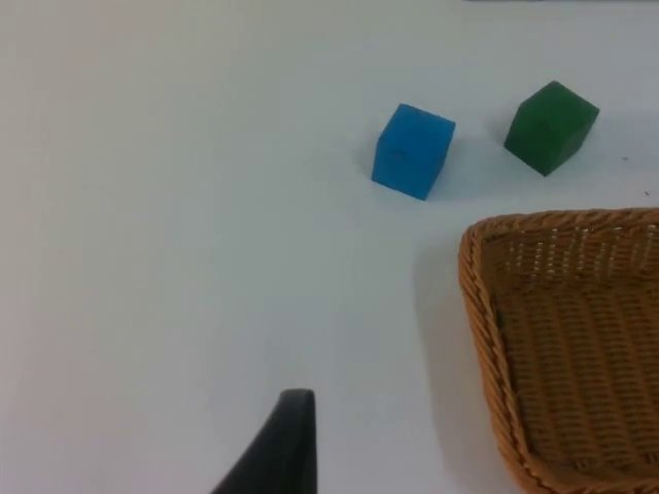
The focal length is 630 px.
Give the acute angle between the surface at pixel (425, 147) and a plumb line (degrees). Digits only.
87

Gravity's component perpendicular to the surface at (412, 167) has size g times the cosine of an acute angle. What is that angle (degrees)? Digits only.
89

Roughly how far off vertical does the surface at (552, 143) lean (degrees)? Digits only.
2

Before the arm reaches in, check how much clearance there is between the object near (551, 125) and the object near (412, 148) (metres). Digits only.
0.059

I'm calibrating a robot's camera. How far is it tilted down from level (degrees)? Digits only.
55

